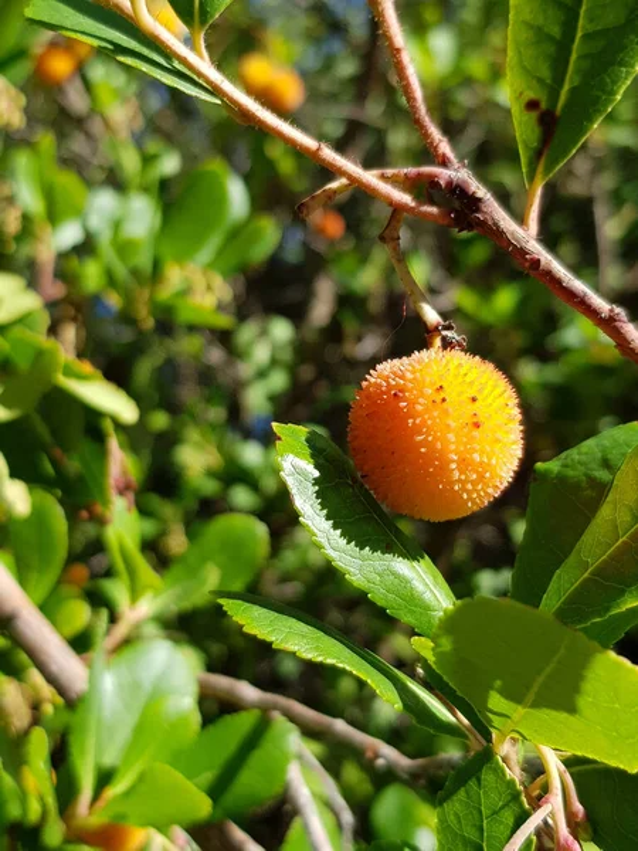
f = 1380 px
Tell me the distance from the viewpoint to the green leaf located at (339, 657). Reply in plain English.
From the viewpoint of this photo, the green leaf located at (339, 657) is 15.1 centimetres away.
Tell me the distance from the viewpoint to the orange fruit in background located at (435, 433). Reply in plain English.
From the viewpoint of this photo, the orange fruit in background located at (435, 433) is 17.7 centimetres away.
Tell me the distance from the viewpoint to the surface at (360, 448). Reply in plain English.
From the viewpoint of this photo, the surface at (360, 448) is 17.6 centimetres away.
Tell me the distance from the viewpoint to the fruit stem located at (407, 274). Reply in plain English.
From the viewpoint of this photo, the fruit stem located at (407, 274) is 16.9 centimetres away.
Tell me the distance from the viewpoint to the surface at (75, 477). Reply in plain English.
From the viewpoint of this photo, the surface at (75, 477) is 24.3 centimetres away.
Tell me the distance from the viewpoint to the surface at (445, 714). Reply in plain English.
From the viewpoint of this photo, the surface at (445, 714) is 17.1 centimetres away.
